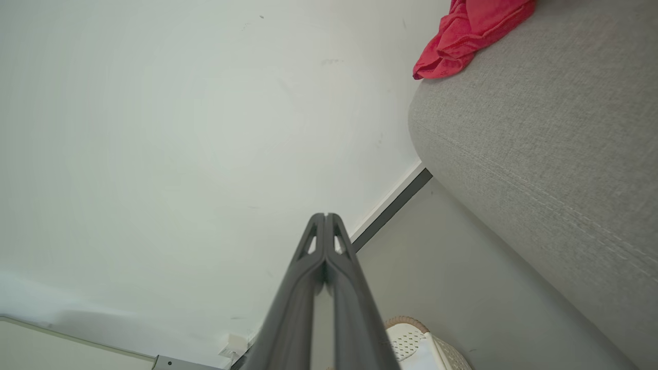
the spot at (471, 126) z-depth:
26.2 centimetres
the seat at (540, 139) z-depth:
19.2 centimetres
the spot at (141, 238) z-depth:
72.6 centimetres
